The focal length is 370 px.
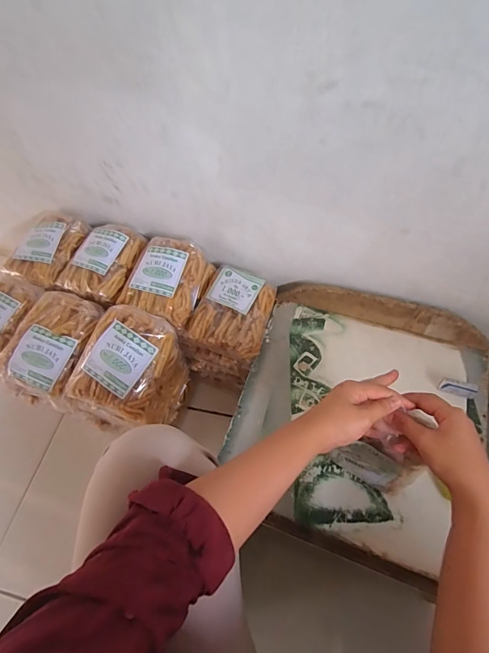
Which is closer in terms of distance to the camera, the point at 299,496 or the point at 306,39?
the point at 306,39

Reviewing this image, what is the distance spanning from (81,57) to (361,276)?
56.3cm

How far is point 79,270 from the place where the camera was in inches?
29.20

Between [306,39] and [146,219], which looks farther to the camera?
[146,219]

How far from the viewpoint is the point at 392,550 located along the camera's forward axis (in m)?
0.547

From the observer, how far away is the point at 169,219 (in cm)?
74.5

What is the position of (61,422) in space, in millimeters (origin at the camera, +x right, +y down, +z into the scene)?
(-420, 218, 850)

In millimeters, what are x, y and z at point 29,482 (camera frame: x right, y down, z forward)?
(-452, 325, 781)

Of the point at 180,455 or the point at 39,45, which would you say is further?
the point at 39,45

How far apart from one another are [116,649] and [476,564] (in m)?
0.305

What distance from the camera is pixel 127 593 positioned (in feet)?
0.875

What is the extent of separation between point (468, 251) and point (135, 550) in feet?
1.904

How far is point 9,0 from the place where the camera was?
471 mm

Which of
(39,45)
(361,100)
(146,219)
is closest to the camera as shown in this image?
(361,100)

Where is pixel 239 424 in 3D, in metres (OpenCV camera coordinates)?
(-0.010, 0.168, 0.653)

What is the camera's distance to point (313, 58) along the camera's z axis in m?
0.421

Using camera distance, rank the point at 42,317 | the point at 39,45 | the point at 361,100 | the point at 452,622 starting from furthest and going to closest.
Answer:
the point at 42,317 → the point at 39,45 → the point at 361,100 → the point at 452,622

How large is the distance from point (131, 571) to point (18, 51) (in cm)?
68.8

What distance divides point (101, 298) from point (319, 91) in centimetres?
51.2

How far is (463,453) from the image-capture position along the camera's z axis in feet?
1.260

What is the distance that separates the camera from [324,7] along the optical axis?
0.380 metres

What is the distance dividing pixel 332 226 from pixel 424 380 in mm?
314

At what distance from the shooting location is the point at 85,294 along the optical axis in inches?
28.79
